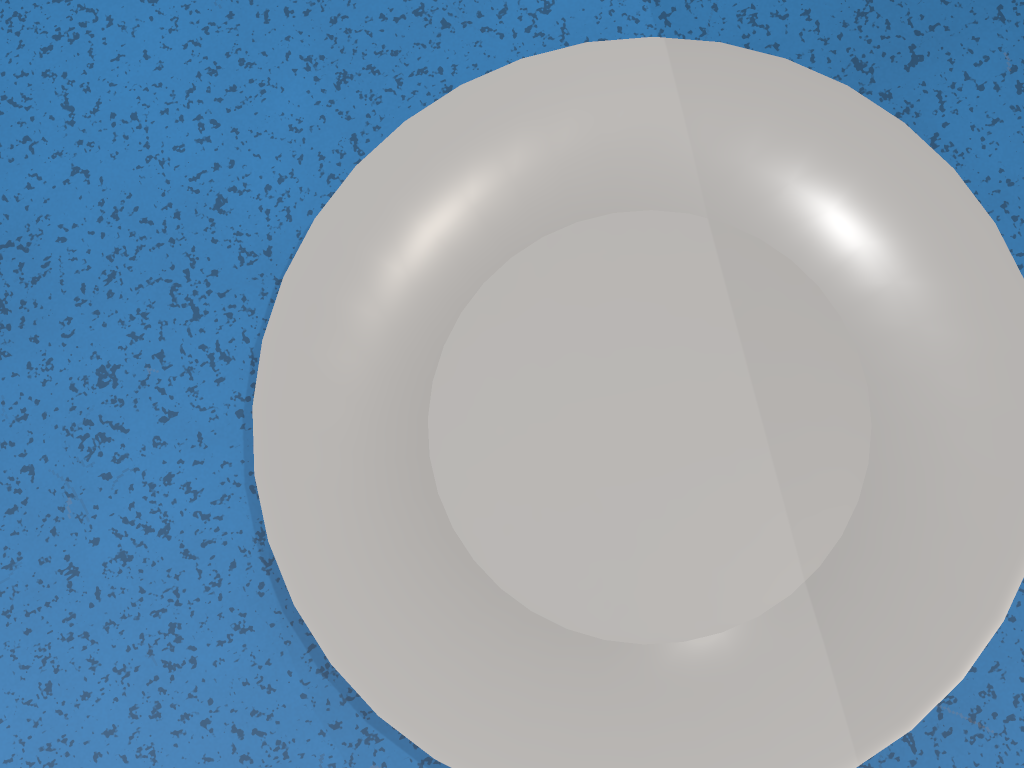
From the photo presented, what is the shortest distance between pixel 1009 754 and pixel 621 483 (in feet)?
0.335

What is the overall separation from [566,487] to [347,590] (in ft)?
0.177

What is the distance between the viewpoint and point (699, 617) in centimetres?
44.5

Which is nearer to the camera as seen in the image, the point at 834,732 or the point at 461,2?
the point at 834,732

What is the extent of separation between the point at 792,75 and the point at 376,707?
0.169 m

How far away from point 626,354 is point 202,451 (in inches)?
3.92

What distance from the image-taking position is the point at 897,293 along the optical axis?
17.75 inches

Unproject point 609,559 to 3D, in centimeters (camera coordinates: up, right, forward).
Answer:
(-3.9, 2.2, 44.9)

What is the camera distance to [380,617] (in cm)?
44.2

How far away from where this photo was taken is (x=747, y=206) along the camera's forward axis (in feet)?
1.514

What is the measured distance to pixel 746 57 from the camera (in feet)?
1.512

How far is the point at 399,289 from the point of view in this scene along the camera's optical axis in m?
0.460

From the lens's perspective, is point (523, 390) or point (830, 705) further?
point (523, 390)

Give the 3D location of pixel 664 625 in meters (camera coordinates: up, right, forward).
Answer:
(-0.053, 0.033, 0.445)

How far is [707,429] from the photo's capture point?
453 millimetres

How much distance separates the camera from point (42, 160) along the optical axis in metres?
0.484

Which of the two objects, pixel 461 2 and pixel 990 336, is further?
pixel 461 2

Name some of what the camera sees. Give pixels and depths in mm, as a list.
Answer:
- plate (648, 418): 455 mm
